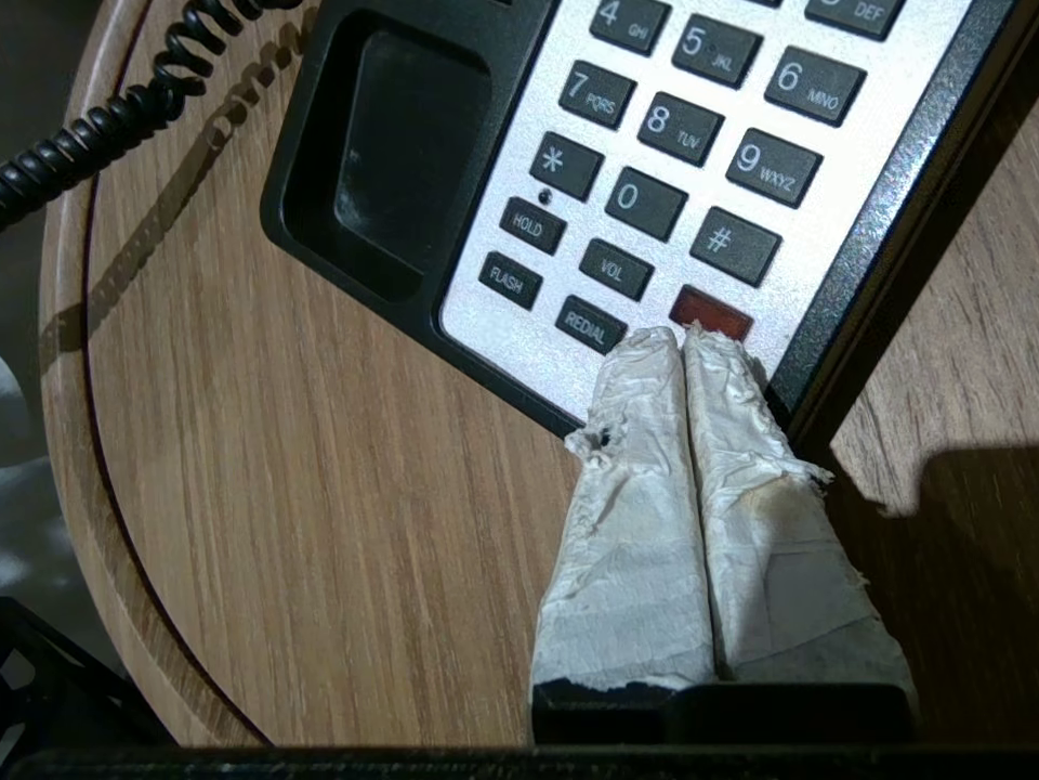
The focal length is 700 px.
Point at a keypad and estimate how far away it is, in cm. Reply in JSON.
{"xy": [681, 126], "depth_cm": 12.9}
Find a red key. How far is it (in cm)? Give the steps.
Location: (699, 307)
Edges: (676, 301), (747, 331)
Apparent size = √((747 − 676)² + (331 − 301)²) = 77 px
Physical size ≈ 1.4 cm
Depth = focal length × physical size ÷ apparent size = 700 × 1.4 ÷ 77 = 12.7 cm
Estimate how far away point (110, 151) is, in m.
0.22
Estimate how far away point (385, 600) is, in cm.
19.6
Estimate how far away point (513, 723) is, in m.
0.18
